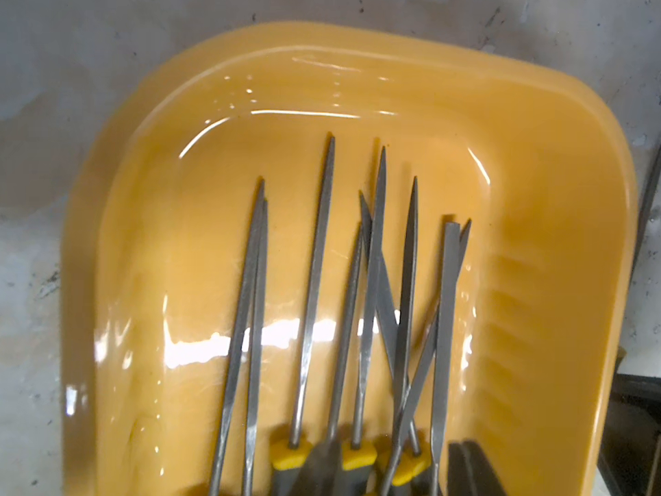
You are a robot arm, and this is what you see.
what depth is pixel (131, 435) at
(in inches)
6.5 in
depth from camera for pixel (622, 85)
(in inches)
8.2 in
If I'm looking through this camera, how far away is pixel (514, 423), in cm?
19.9 cm
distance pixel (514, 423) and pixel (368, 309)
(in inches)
3.3 in
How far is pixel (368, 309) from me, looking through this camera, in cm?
19.0 cm
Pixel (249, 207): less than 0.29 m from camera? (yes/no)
Yes
